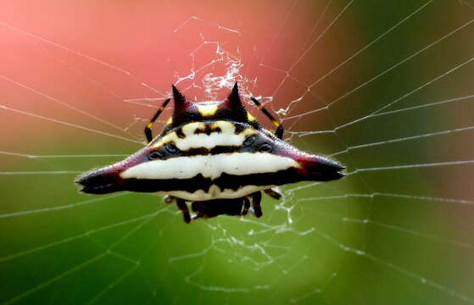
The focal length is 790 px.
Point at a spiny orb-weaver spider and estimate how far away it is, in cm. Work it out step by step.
Pixel: (211, 159)
Endpoints: (79, 180), (343, 167)
Size in the image = sqrt((343 - 79)^2 + (180 - 167)^2) = 264 px
Actual size ≈ 1.3 cm
Distance from the camera = focal length * actual size / size in the image = 790 * 1.3 / 264 = 3.9 cm
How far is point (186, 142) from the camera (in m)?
0.04
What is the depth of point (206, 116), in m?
0.04
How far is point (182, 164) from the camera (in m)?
0.04
